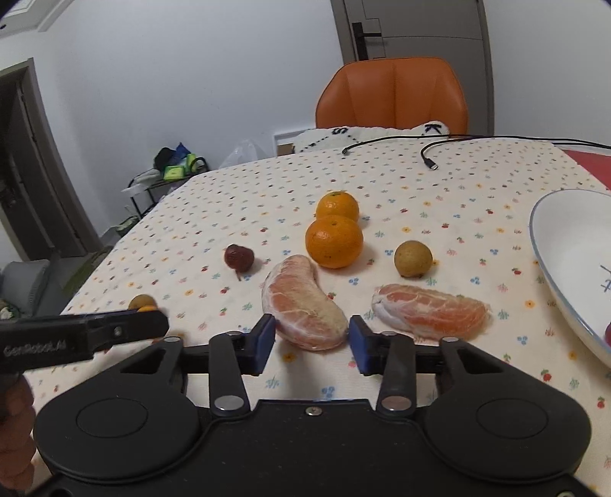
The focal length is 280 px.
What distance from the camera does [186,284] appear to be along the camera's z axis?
245mm

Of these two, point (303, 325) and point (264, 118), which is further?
point (264, 118)

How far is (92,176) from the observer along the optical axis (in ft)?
6.418

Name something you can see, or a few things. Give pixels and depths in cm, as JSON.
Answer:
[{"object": "dark red fruit", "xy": [239, 258], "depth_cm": 23.3}, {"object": "small brown fruit", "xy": [413, 258], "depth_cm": 18.8}, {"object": "peeled pomelo segment", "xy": [302, 302], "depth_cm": 17.0}]

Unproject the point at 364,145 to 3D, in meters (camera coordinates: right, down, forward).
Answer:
(0.088, -0.189, 0.472)

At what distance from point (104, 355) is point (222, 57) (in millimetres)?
1778

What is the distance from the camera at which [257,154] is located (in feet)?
5.108

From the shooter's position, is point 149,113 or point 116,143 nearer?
point 149,113

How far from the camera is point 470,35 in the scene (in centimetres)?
109.2

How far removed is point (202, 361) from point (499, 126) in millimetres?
1850

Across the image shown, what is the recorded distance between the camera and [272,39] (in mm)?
1296

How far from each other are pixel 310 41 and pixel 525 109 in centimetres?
120.7

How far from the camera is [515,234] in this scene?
0.209m

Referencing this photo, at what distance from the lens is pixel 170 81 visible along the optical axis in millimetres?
1467

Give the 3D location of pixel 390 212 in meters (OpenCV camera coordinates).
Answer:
(0.075, -0.039, 0.272)

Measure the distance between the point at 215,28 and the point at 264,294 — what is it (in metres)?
1.828

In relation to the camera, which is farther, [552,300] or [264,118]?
[264,118]

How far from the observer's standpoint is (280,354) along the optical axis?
0.552 feet
